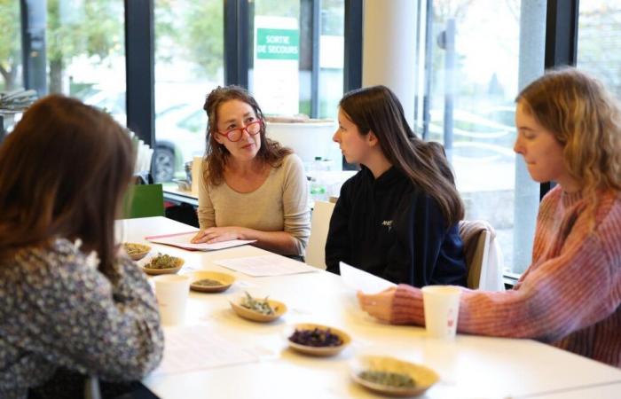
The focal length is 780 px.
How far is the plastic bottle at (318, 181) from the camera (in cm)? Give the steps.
Edge pixels: (318, 156), (314, 201)
True span ~ 22.6 cm
Span in pixels = sqrt((318 - 314)**2 + (201 - 156)**2) = 45 px
Distance = focal length * true span / span in pixels = 780 * 22.6 / 45 = 391.7 cm
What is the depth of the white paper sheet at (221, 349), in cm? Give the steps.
Edge pixels: (156, 369), (273, 352)
True span ~ 24.7 cm
Span in pixels = sqrt((273 - 156)**2 + (369 - 352)**2) = 118 px
Distance = focal length * true span / span in pixels = 780 * 24.7 / 118 = 163.3 cm
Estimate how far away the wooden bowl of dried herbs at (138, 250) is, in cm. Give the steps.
Edge pixels: (123, 246), (151, 248)
True span ~ 9.1 cm
Span in pixels = sqrt((151 - 123)**2 + (248 - 246)**2) = 28 px
Distance = focal length * true span / span in pixels = 780 * 9.1 / 28 = 253.5 cm
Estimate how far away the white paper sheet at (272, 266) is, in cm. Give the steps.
Edge pixels: (215, 262), (317, 270)
True span ~ 32.0 cm
Span in pixels = sqrt((317 - 215)**2 + (270 - 262)**2) = 102 px
Distance = focal length * true span / span in pixels = 780 * 32.0 / 102 = 244.7 cm
